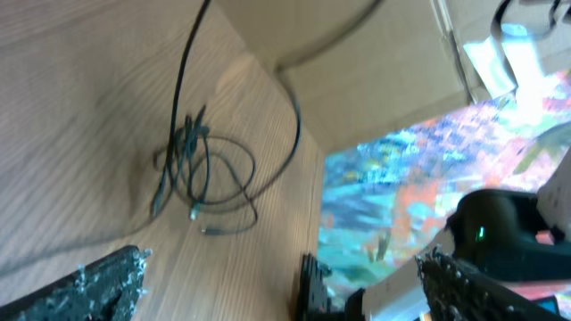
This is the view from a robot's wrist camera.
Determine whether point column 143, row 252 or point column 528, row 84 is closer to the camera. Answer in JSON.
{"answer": "point column 143, row 252"}
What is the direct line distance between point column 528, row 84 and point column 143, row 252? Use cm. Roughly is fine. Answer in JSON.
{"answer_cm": 90}
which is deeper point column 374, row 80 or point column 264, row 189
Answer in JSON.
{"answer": "point column 374, row 80"}
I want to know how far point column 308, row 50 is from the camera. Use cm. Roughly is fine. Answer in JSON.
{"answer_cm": 74}
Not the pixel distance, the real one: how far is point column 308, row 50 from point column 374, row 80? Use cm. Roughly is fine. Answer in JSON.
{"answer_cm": 19}
